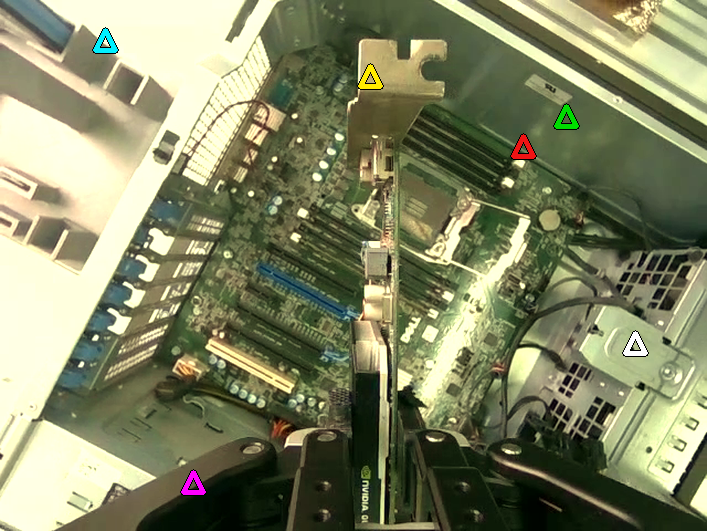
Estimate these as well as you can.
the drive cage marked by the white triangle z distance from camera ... 32.7 cm
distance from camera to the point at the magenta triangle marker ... 8.5 cm
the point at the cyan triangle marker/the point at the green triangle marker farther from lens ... the point at the cyan triangle marker
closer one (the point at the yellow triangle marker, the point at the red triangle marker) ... the point at the yellow triangle marker
